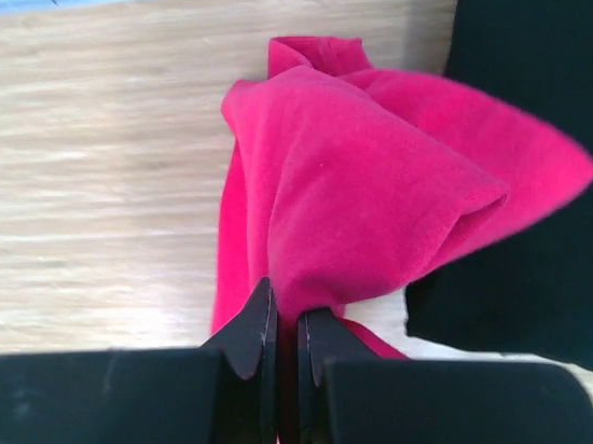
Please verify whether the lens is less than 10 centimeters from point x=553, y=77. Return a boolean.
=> false
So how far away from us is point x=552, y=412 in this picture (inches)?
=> approx. 1.2 inches
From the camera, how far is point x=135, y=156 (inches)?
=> approx. 12.6 inches
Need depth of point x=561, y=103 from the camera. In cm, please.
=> approx. 20.9 centimeters
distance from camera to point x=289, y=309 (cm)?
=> approx. 10.9 centimeters
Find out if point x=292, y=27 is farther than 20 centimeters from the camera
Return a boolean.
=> true
